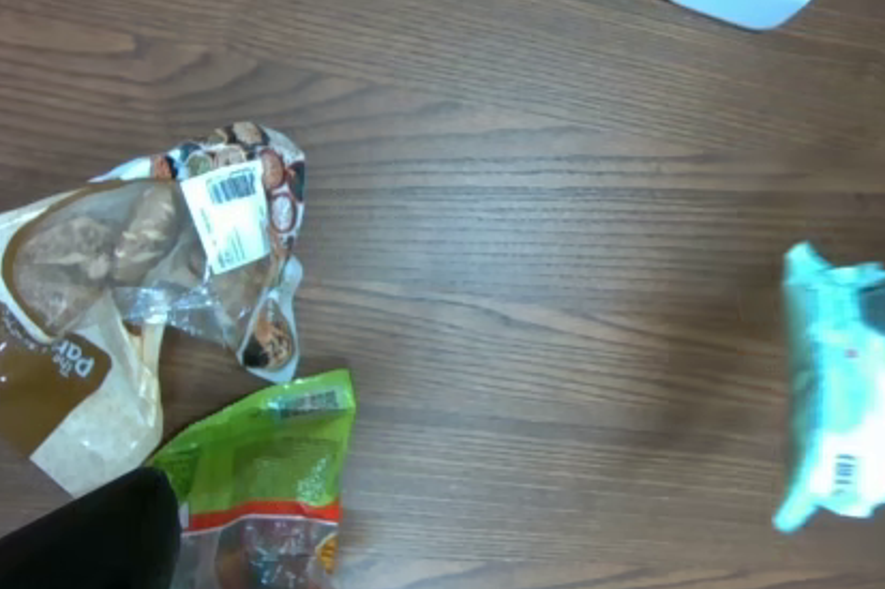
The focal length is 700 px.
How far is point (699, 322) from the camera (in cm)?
47.6
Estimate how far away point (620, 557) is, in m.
0.459
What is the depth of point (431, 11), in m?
0.434
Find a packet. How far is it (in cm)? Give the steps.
Pixel: (862, 382)
Opposite edges: (849, 516), (860, 265)
Apparent size = √((860 - 849)² + (516 - 265)²) = 251 px
Physical size ≈ 12.0 cm
Distance from the camera = focal length × physical size / apparent size = 700 × 12.0 / 251 = 33.5 cm
